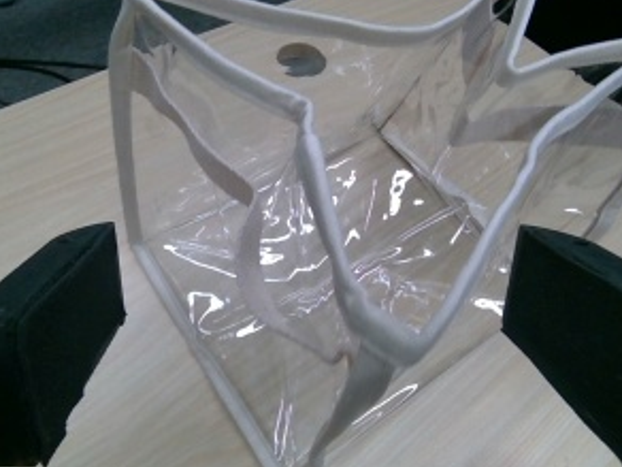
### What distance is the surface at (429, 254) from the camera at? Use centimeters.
37.4cm

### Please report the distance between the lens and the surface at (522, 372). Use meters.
0.340m

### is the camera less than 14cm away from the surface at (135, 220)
nope

